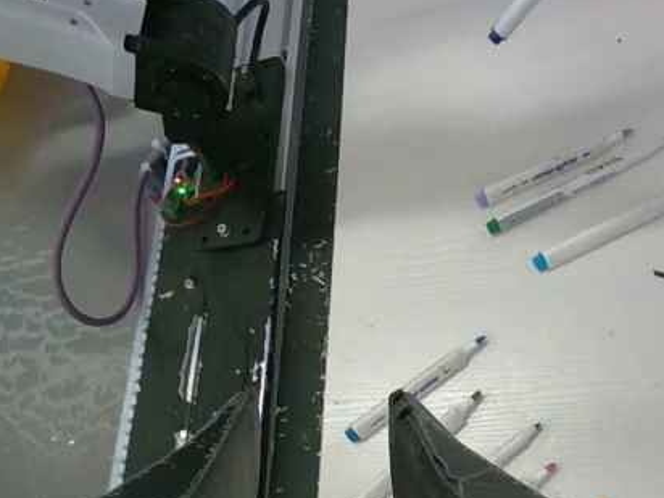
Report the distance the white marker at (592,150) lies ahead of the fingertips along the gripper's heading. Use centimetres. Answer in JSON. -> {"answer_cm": 28.6}
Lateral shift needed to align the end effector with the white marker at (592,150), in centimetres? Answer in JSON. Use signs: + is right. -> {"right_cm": 18.3}
